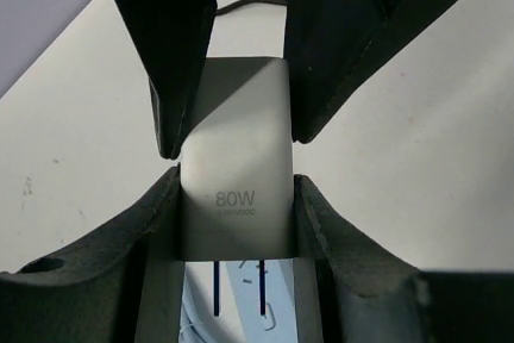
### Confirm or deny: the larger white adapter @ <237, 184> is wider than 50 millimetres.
no

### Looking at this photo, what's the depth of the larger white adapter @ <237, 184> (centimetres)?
about 12.3 centimetres

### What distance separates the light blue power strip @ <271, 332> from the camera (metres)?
about 0.329 metres

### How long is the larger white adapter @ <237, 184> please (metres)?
about 0.054 metres

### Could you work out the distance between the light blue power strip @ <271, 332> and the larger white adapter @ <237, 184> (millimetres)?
about 244 millimetres

